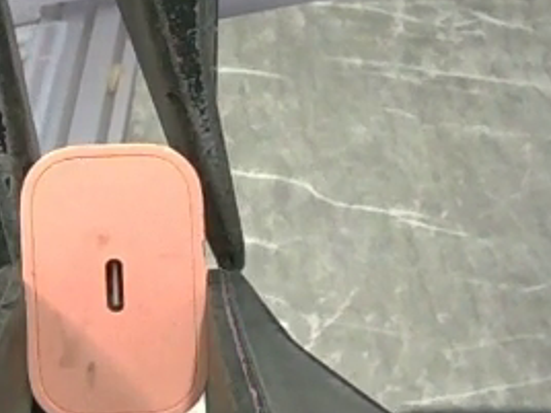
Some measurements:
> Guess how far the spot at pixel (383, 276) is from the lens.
0.470 metres
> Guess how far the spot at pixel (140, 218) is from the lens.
0.132 metres
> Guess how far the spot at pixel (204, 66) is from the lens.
0.154 metres
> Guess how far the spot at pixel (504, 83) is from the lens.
0.527 metres
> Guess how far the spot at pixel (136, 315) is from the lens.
0.132 metres
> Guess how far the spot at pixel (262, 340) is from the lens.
0.109 metres
